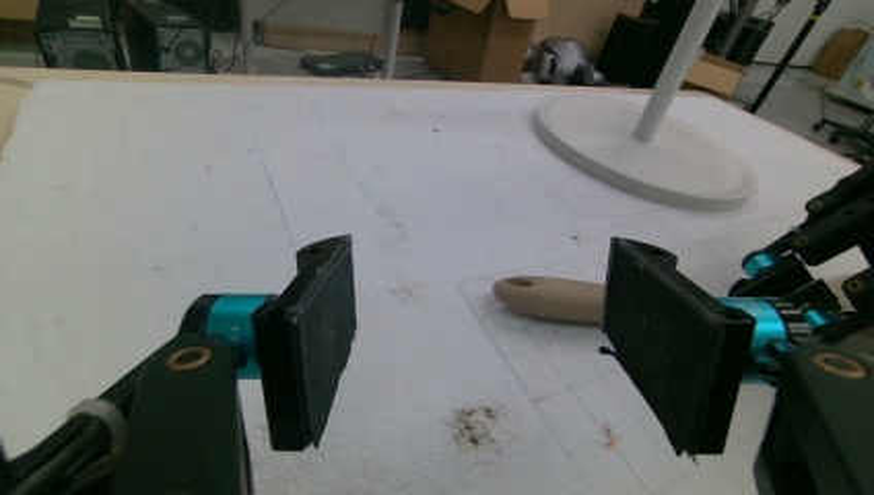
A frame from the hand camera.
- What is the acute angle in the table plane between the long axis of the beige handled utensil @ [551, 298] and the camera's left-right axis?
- Around 8°.
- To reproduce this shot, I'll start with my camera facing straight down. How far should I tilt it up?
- Around 53°.
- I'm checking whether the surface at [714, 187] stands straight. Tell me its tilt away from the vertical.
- Around 89°.
